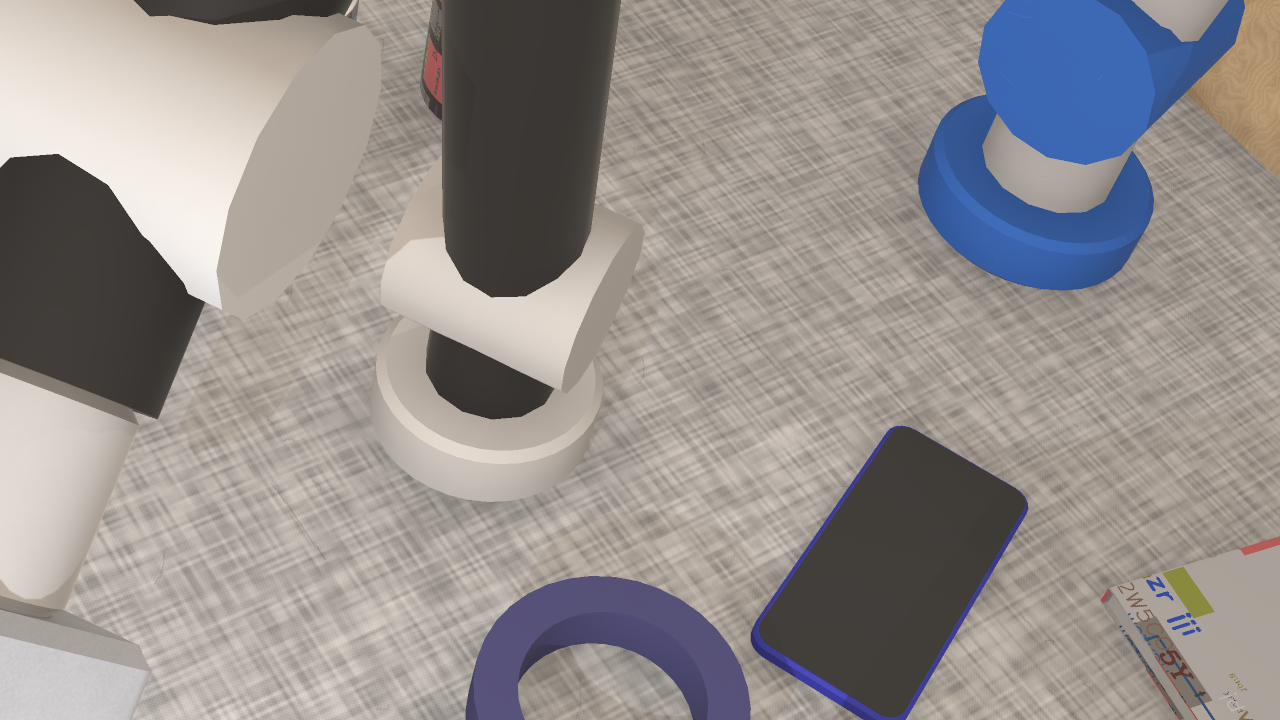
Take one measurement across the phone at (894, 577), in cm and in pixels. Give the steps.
Real size ~ 7.3 cm
Edges: (817, 532), (964, 618)
Apparent size = sqrt((964 - 817)**2 + (618 - 532)**2) = 170 px
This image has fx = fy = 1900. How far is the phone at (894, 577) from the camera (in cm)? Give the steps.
Distance from the camera = focal length * real size / apparent size = 1900 * 7.3 / 170 = 81.6 cm
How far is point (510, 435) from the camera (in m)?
0.802
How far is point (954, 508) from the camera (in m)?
0.861
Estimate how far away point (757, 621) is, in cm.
80.0
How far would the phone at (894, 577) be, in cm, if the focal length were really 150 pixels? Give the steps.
Distance from the camera = focal length * real size / apparent size = 150 * 7.3 / 170 = 6.4 cm
